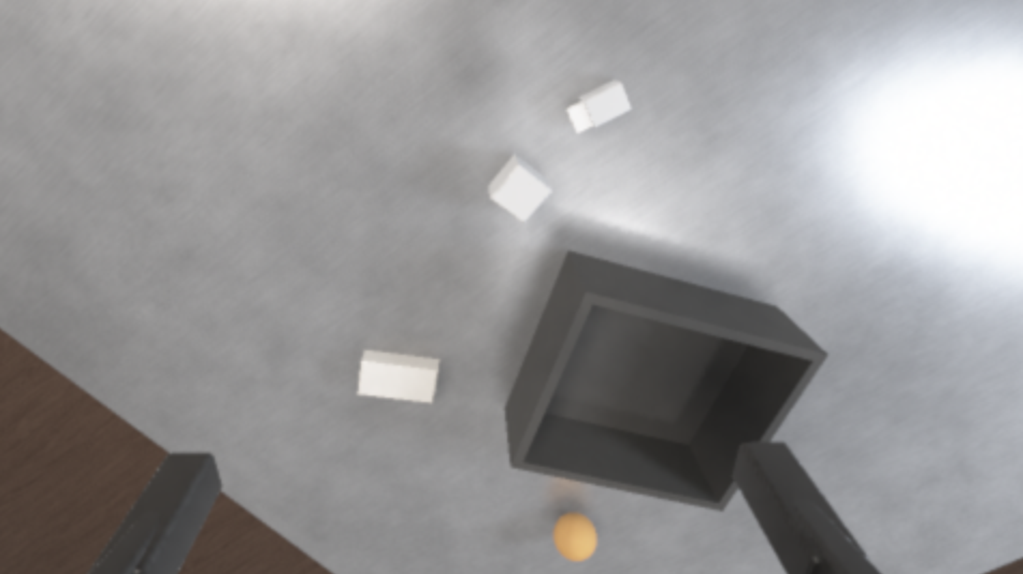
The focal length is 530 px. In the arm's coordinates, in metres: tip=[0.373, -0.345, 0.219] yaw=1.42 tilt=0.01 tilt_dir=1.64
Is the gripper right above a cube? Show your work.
Cube: pixel (519, 188)
Spot straight below the gripper: (467, 143)
Error right in the image ≈ 0.033 m
Error up in the image ≈ -0.022 m
Image right, in the arm's axes = (cos(yaw), sin(yaw)) = (cos(1.42), sin(1.42)) = (0.150, 0.989)
Image up, in the arm's axes = (-sin(yaw), cos(yaw)) = (-0.989, 0.150)
Move = error right · image right + error up · image up = 0.033 · (0.150, 0.989) + (-0.022) · (-0.989, 0.150) = (0.027, 0.029) m
Target = tip + move = (0.373, -0.345) + (0.027, 0.029) = (0.400, -0.316) m
Length of the move = √(0.027² + 0.029²) = 0.040 m
Lined up (within 0.02 m)? 0.040 ≥ 0.02, so no
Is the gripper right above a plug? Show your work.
Plug: pixel (598, 106)
Spot straight below the gripper: (467, 143)
Error right in the image ≈ 0.084 m
Error up in the image ≈ 0.027 m
Image right, in the arm's axes = (cos(yaw), sin(yaw)) = (cos(1.42), sin(1.42)) = (0.150, 0.989)
Image up, in the arm's axes = (-sin(yaw), cos(yaw)) = (-0.989, 0.150)
Move = error right · image right + error up · image up = 0.084 · (0.150, 0.989) + 0.027 · (-0.989, 0.150) = (-0.014, 0.087) m
Target = tip + move = (0.373, -0.345) + (-0.014, 0.087) = (0.359, -0.258) m
Length of the move = √((-0.014)² + 0.087²) = 0.088 m
Lined up (within 0.02 m)? 0.088 ≥ 0.02, so no
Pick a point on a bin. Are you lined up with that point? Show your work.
Bin: pixel (652, 383)
Spot straight below the gripper: (467, 143)
Error right in the image ≈ 0.152 m
Error up in the image ≈ -0.206 m
Image right, in the arm's axes = (cos(yaw), sin(yaw)) = (cos(1.42), sin(1.42)) = (0.150, 0.989)
Image up, in the arm's axes = (-sin(yaw), cos(yaw)) = (-0.989, 0.150)
Move = error right · image right + error up · image up = 0.152 · (0.150, 0.989) + (-0.206) · (-0.989, 0.150) = (0.227, 0.119) m
Target = tip + move = (0.373, -0.345) + (0.227, 0.119) = (0.600, -0.226) m
Length of the move = √(0.227² + 0.119²) = 0.256 m
Lined up (within 0.02 m)? 0.256 ≥ 0.02, so no
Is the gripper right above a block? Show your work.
Block: pixel (398, 377)
Spot straight below the gripper: (467, 143)
Error right in the image ≈ -0.058 m
Error up in the image ≈ -0.183 m
Image right, in the arm's axes = (cos(yaw), sin(yaw)) = (cos(1.42), sin(1.42)) = (0.150, 0.989)
Image up, in the arm's axes = (-sin(yaw), cos(yaw)) = (-0.989, 0.150)
Move = error right · image right + error up · image up = -0.058 · (0.150, 0.989) + (-0.183) · (-0.989, 0.150) = (0.172, -0.085) m
Target = tip + move = (0.373, -0.345) + (0.172, -0.085) = (0.545, -0.430) m
Length of the move = √(0.172² + (-0.085)²) = 0.192 m
Lined up (within 0.02 m)? 0.192 ≥ 0.02, so no
